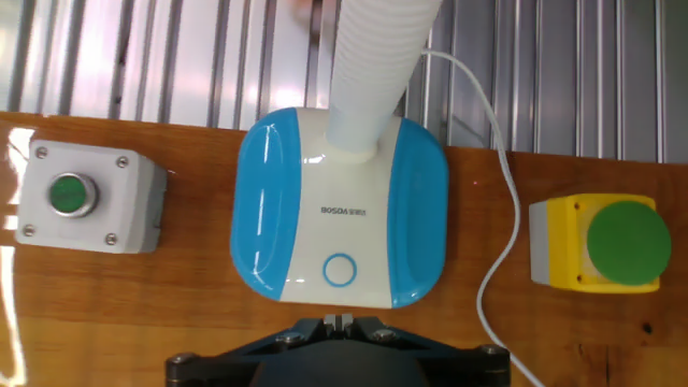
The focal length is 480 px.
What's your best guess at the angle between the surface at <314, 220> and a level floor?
About 4 degrees

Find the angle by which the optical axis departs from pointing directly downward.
About 8 degrees

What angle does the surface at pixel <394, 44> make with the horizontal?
About 80 degrees

